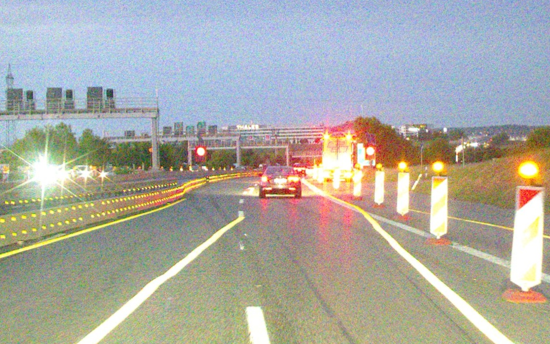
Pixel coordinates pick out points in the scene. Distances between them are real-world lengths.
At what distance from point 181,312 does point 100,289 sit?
3.05 m

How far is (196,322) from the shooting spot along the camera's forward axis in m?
15.2

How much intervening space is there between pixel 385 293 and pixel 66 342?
5.93 m

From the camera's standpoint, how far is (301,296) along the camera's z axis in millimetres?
18391

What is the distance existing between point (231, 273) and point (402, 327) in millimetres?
7177

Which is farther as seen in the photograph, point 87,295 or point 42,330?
point 87,295

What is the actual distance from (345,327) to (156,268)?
8476 millimetres

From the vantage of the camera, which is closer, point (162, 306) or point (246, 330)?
point (246, 330)

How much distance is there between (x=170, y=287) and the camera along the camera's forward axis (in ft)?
62.6

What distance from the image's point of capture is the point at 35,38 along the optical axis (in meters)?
27.6

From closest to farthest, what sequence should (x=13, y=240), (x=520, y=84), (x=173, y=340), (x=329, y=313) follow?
(x=173, y=340), (x=329, y=313), (x=520, y=84), (x=13, y=240)

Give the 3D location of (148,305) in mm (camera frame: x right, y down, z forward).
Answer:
(-1310, 1370, 16925)

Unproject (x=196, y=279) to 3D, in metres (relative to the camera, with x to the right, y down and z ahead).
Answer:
(-0.99, 1.36, 20.91)

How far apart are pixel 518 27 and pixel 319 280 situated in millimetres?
4560

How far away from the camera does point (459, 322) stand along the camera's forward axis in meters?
15.4

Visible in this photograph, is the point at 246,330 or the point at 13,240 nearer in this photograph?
the point at 246,330

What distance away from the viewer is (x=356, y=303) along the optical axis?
689 inches

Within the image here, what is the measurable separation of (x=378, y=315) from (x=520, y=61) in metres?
3.70

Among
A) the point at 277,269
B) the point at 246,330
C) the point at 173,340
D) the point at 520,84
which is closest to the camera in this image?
the point at 173,340

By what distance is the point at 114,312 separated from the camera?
53.3 ft

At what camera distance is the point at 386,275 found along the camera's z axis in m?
21.8

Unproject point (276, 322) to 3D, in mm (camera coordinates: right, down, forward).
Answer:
(14, 1393, 15320)

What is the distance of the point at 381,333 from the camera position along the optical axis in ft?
47.1
